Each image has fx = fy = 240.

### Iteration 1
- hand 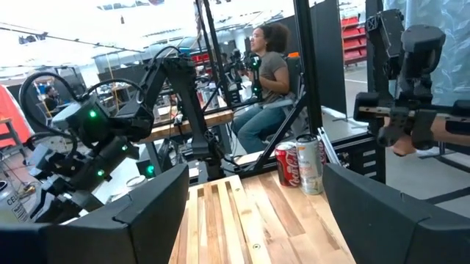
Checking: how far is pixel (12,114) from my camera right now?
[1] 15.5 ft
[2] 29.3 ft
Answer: 1
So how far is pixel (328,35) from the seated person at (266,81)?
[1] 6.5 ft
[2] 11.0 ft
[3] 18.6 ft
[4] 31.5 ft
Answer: 1
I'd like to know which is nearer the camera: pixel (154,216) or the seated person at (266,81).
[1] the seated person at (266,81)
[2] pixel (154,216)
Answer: 2
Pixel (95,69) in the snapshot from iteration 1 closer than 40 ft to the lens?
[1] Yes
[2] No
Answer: 1

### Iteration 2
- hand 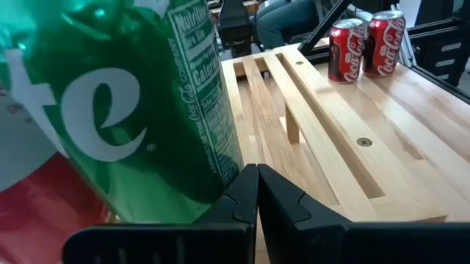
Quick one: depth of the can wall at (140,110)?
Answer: 0.2 ft
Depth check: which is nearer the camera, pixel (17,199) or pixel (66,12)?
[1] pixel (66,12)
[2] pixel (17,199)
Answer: 1
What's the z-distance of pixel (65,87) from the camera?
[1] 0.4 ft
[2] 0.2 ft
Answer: 2
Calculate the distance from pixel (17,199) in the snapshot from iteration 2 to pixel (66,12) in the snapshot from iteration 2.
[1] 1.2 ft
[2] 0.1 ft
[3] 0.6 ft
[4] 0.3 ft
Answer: 4
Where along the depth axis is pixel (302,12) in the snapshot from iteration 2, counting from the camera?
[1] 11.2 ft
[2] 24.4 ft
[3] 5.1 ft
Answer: 3
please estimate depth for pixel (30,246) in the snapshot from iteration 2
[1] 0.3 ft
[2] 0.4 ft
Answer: 2
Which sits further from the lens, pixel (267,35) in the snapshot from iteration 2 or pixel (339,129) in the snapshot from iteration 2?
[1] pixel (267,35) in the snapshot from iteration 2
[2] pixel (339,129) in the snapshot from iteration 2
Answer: 1
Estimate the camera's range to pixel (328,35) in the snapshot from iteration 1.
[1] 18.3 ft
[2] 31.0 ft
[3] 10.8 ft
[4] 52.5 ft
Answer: 3
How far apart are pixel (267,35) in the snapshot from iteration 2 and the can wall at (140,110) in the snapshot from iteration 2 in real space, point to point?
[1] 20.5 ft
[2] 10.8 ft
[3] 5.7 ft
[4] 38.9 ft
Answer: 3
